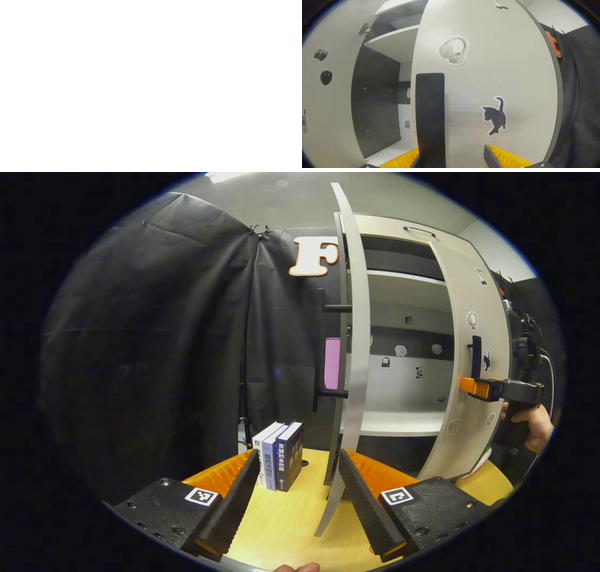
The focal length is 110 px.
1. Which has the lower depth value, the handle at [430, 123] or pixel [491, 106]?
the handle at [430, 123]
2. How distant is the handle at [430, 123] from pixel [541, 121]? A rough figure will do.
178 mm
3. Of the two, pixel [417, 27] and pixel [491, 136], which one is farther back?
pixel [417, 27]
4. Can you tell how far pixel [463, 61] is from the camera? A rough figure will do.
153 mm
